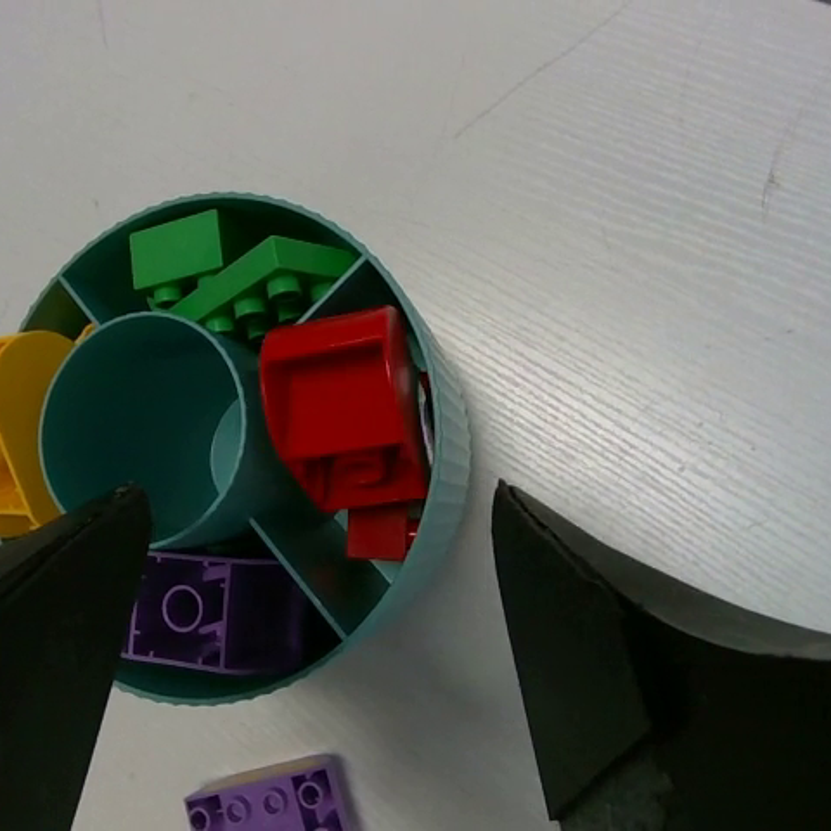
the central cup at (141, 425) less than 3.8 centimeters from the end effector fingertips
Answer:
nope
